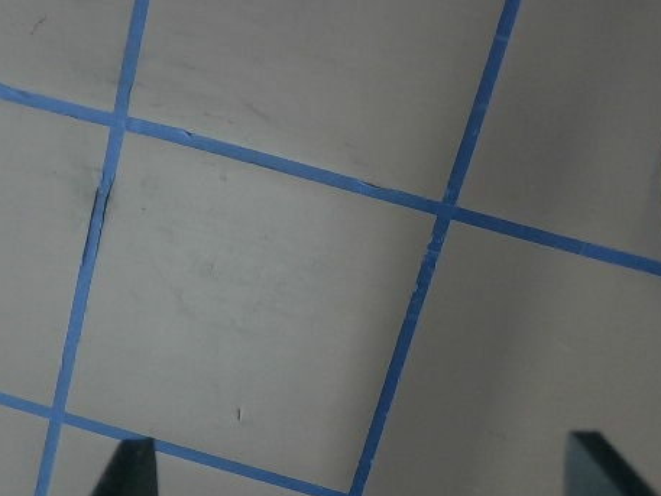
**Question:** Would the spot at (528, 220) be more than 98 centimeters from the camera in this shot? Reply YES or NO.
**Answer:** NO

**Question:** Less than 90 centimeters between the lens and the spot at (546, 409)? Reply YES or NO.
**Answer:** YES

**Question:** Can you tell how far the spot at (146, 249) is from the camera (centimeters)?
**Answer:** Estimated at 48.9 centimeters.

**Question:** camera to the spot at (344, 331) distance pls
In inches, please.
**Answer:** Close to 19.6 inches.

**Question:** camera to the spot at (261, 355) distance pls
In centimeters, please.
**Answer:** I'd estimate 50.5 centimeters.

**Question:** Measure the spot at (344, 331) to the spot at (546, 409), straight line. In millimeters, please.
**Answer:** Close to 158 millimeters.

